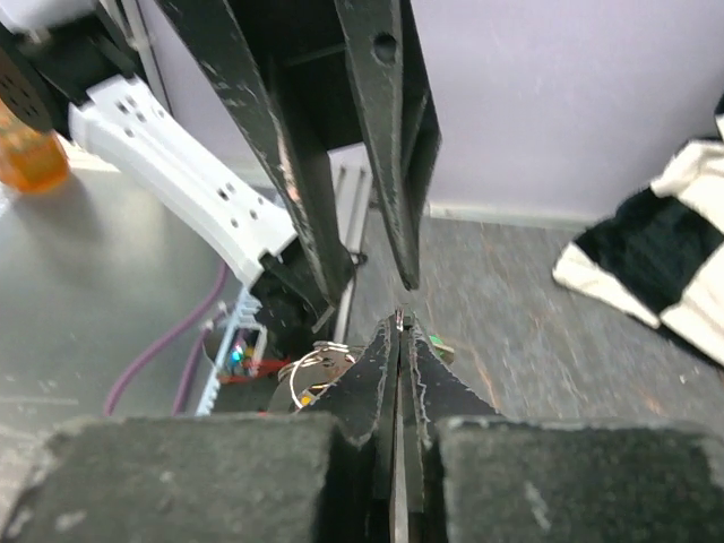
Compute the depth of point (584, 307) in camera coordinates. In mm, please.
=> 573 mm
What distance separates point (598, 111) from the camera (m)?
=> 0.620 m
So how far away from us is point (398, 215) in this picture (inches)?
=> 6.6 in
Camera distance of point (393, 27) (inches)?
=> 5.9 in
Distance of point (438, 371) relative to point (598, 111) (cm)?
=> 64.2 cm
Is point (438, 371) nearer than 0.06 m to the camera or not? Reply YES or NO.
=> NO
